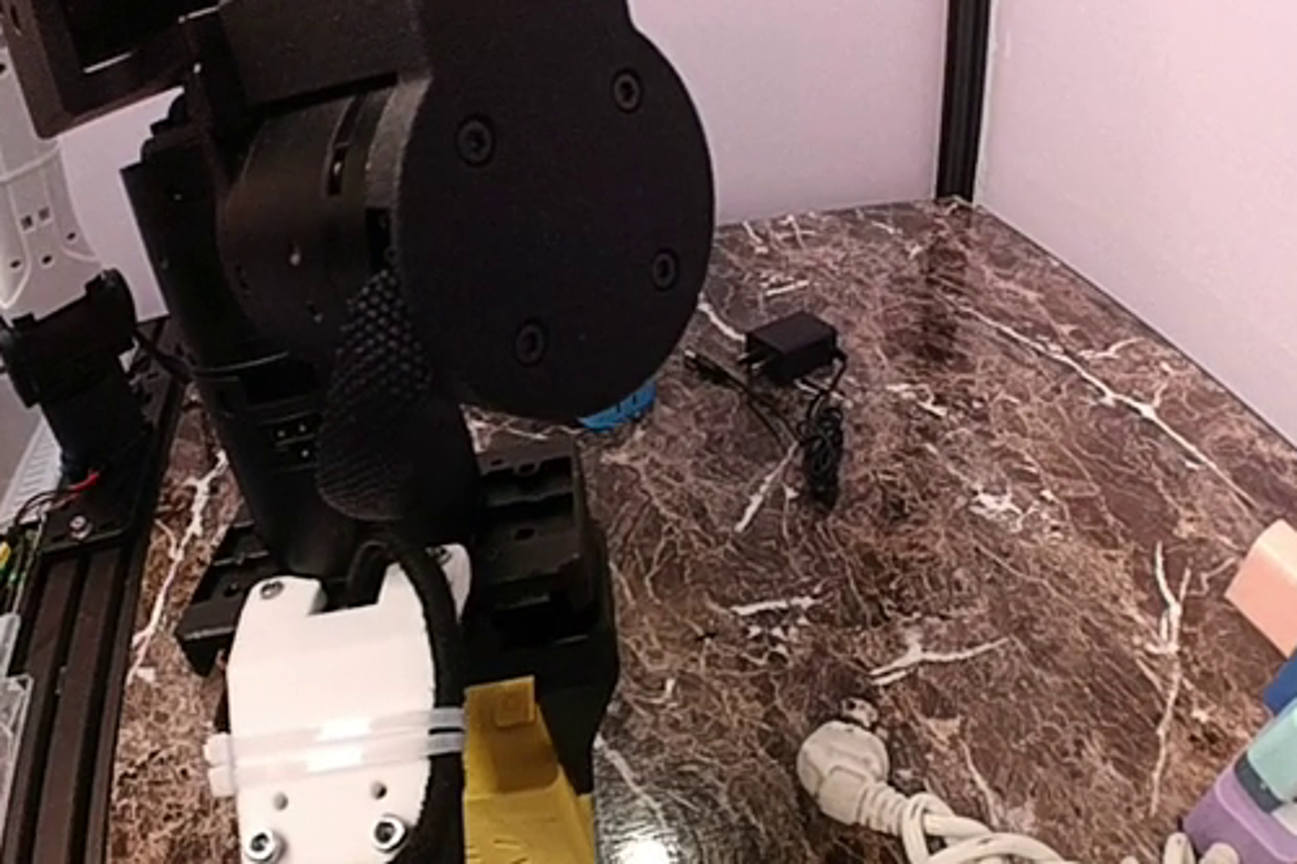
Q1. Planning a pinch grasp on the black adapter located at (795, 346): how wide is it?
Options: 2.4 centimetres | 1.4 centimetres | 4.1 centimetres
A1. 4.1 centimetres

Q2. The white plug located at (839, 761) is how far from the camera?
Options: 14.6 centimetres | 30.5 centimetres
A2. 30.5 centimetres

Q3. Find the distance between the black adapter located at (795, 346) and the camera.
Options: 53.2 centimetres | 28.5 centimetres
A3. 53.2 centimetres

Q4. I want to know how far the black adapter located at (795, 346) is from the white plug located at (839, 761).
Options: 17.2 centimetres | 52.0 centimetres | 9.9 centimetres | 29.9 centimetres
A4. 29.9 centimetres

